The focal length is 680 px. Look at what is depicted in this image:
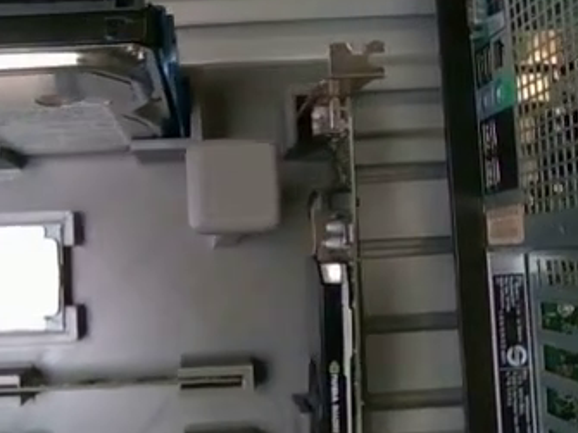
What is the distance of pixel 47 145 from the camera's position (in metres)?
0.305

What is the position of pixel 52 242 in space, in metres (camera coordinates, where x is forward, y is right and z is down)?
(0.322, -0.116, 0.013)

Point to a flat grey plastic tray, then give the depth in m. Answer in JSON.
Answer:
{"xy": [128, 304], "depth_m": 0.336}

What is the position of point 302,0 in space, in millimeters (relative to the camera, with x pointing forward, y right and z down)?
(370, 7, -115)

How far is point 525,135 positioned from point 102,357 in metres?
0.224

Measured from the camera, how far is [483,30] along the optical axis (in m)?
0.342

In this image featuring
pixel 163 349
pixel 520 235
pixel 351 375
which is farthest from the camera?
pixel 163 349

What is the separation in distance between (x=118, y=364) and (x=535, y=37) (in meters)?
0.242

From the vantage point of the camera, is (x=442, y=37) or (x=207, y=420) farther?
(x=442, y=37)

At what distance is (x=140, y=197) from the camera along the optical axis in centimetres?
34.1

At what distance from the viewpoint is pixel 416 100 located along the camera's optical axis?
372 millimetres

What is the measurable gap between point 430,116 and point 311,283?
0.434 ft

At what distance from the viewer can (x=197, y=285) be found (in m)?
0.341

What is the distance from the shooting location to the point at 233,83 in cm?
35.7

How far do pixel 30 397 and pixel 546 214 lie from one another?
0.832ft

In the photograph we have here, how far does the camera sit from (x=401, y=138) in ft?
1.213

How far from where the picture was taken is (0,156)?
0.987 feet

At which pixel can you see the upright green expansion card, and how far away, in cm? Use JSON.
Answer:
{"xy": [335, 364], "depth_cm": 27.4}

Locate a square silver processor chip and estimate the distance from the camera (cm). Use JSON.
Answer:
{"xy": [19, 278], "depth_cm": 31.8}

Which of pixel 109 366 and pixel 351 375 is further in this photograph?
pixel 109 366
